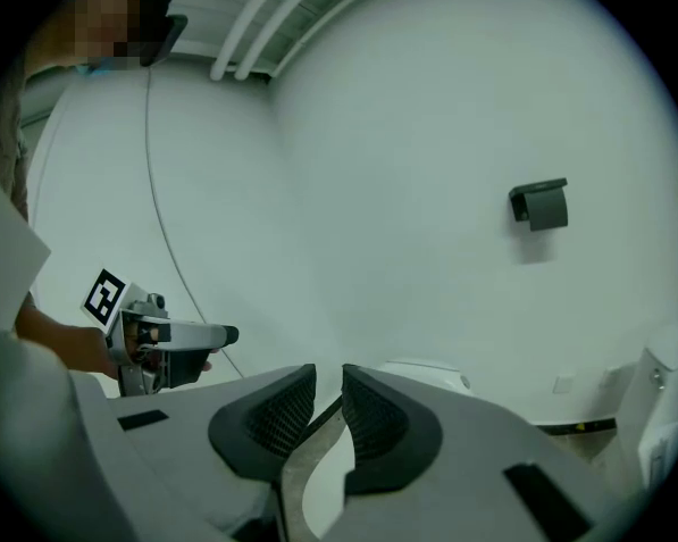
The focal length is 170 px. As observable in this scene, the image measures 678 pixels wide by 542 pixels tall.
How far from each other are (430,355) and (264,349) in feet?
2.722

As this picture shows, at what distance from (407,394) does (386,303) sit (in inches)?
31.54

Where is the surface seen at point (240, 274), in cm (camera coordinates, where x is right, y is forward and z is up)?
(-48.3, 76.3, -1.5)

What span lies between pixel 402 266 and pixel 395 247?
90mm

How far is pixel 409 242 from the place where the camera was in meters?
0.692

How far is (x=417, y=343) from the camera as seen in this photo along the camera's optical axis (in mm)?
759

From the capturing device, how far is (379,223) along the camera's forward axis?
29.84 inches

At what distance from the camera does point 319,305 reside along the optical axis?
109.1 cm

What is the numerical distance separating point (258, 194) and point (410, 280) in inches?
36.63

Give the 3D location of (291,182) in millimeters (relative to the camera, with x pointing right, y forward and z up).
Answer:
(-322, 1074, 609)

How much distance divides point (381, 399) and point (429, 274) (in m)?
0.699

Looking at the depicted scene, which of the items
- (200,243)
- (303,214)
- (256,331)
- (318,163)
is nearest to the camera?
(200,243)

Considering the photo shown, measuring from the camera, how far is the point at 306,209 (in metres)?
1.051

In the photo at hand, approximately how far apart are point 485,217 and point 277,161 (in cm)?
119.9

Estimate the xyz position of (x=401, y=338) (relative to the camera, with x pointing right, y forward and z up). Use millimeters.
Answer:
(320, 812, -339)

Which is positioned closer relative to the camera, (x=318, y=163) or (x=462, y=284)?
(x=462, y=284)

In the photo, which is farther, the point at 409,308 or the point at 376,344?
the point at 376,344

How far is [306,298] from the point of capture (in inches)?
40.34

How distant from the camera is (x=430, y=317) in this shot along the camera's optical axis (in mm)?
695

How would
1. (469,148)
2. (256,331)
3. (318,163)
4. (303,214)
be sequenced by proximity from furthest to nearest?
(303,214) → (318,163) → (256,331) → (469,148)

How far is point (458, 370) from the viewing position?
451 mm

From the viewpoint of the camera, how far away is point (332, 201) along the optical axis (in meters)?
0.904

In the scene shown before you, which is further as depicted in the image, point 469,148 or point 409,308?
point 409,308
